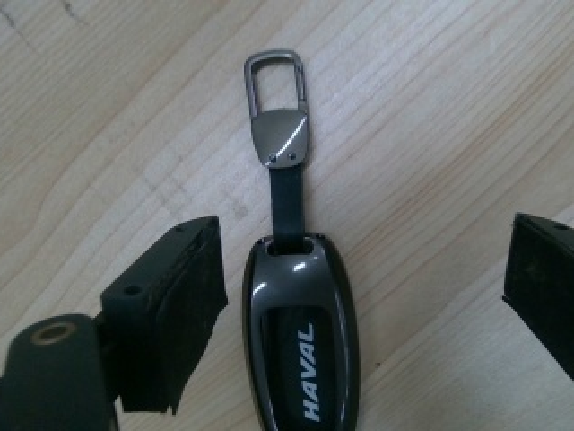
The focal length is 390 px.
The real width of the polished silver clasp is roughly 0.020 meters.
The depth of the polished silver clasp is 0.138 meters.
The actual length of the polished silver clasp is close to 0.044 meters.
